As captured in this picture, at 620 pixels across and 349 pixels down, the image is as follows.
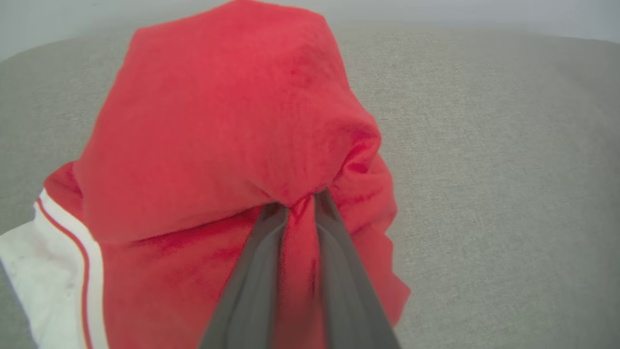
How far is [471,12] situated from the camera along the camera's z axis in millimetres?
461

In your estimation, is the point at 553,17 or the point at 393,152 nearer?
the point at 393,152

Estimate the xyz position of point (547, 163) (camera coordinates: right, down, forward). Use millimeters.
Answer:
(262, -5, 250)

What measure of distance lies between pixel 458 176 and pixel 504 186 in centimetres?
5.1

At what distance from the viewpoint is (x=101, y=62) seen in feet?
0.77

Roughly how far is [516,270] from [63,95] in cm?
44.8

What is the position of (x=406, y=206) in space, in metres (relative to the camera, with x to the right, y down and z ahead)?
(0.086, 0.034, 0.208)

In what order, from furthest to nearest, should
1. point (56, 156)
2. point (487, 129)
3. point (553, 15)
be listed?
point (553, 15)
point (487, 129)
point (56, 156)

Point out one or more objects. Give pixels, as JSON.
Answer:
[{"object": "garment", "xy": [217, 121]}]

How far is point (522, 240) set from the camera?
21.4cm

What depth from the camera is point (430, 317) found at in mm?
182

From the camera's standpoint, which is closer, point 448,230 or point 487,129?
point 448,230

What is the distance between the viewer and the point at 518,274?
20.3 centimetres

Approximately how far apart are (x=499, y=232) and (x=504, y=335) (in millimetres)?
85

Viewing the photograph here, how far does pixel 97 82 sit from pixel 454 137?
0.36 meters

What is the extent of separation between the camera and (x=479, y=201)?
0.723 ft

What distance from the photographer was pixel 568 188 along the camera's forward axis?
242mm

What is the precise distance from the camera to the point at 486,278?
19.7 centimetres
